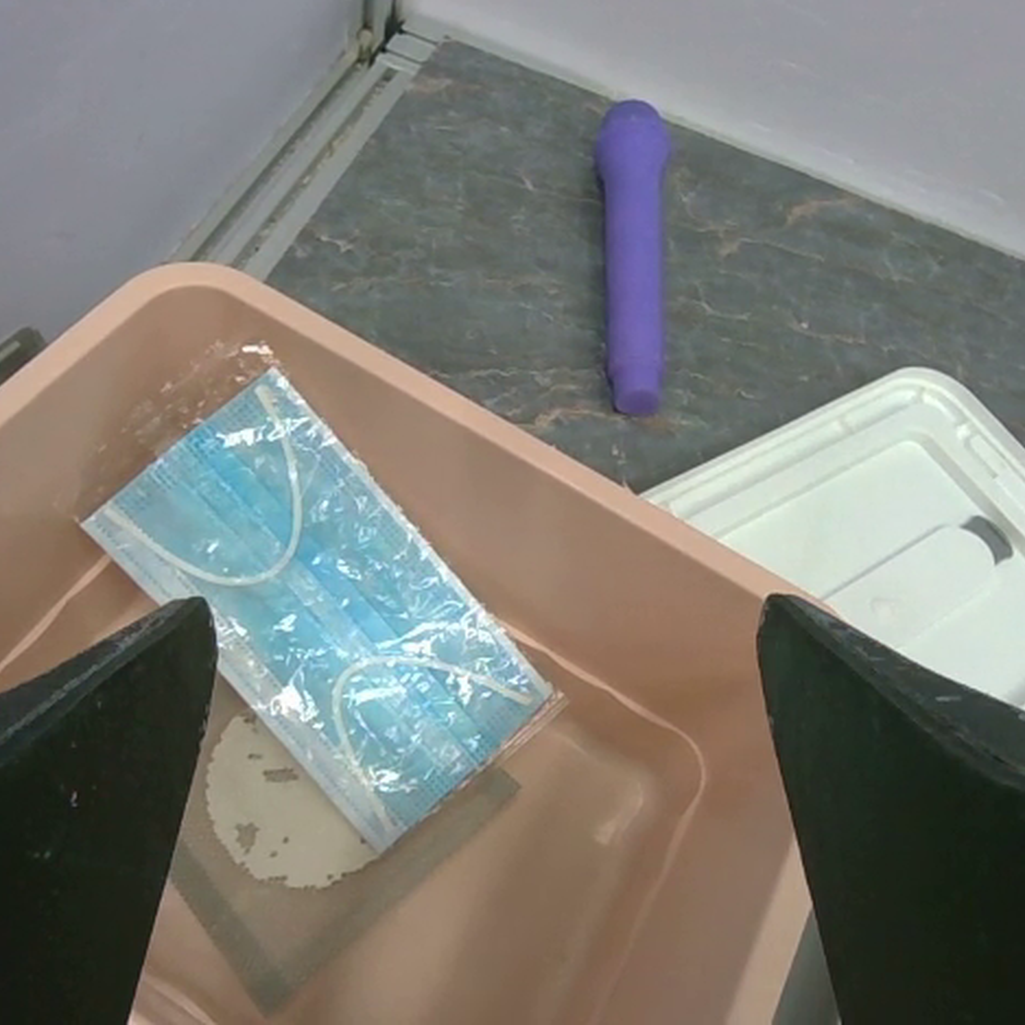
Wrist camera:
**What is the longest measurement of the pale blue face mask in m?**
0.171

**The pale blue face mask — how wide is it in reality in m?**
0.094

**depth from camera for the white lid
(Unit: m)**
0.525

